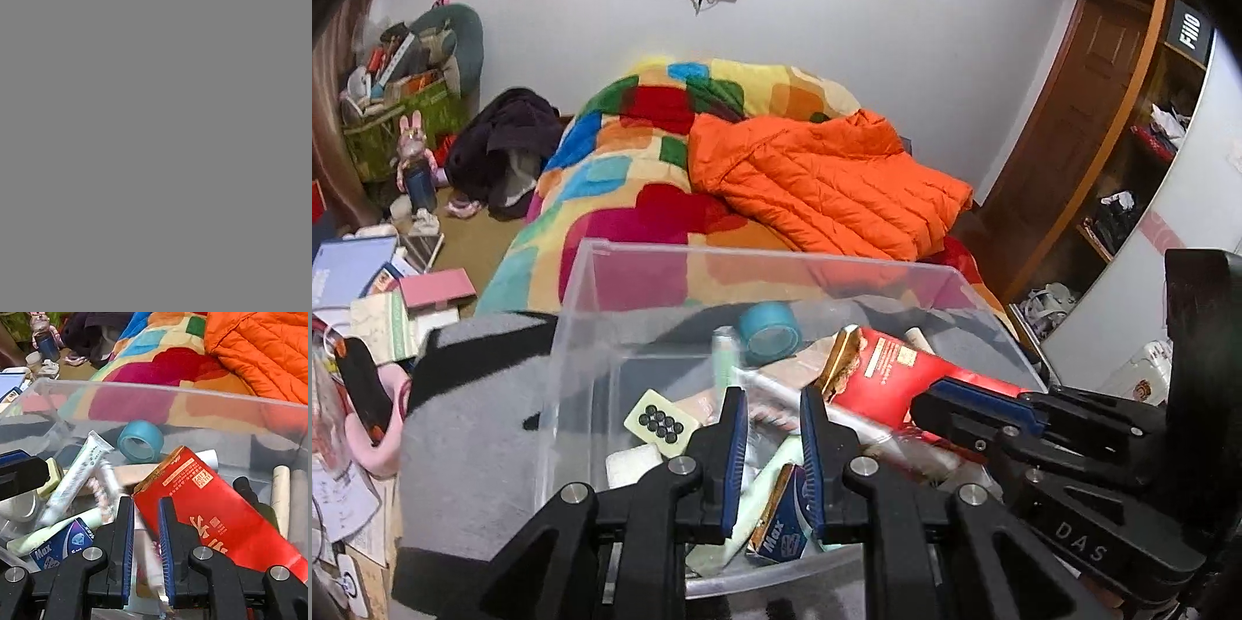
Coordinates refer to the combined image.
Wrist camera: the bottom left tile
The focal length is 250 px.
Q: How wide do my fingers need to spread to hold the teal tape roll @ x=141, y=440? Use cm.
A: Approx. 4.3 centimeters
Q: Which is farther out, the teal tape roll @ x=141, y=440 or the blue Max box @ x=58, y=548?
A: The teal tape roll
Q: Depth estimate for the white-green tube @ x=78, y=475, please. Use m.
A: Approx. 0.193 meters
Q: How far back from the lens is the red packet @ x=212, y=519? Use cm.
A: Approx. 13.5 centimeters
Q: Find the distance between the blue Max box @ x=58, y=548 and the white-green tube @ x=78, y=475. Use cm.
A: Approx. 6.0 centimeters
